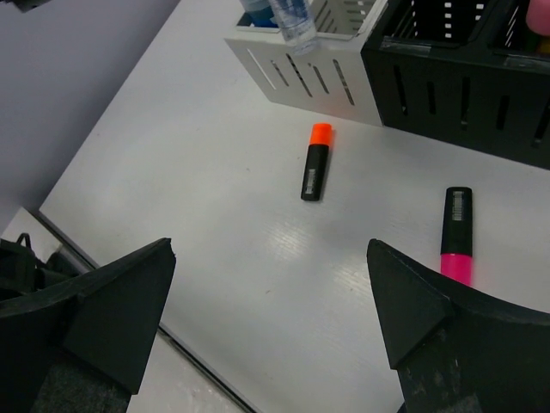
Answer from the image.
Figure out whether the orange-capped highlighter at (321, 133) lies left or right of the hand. Right.
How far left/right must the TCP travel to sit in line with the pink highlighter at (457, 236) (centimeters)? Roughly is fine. Right: 17 cm.
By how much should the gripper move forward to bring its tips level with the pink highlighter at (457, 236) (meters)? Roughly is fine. 0.10 m.
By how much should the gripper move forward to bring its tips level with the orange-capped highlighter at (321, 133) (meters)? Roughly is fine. 0.27 m.
